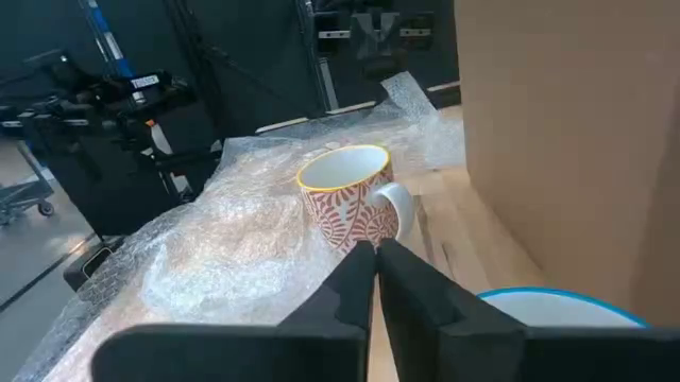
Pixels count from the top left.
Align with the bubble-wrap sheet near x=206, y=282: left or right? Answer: left
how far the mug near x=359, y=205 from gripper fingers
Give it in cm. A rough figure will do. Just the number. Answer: 16
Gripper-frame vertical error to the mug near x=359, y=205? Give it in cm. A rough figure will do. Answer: down 5
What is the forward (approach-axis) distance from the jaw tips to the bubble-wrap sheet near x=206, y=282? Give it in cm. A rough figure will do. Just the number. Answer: 19
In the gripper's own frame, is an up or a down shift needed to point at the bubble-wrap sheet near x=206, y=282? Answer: down
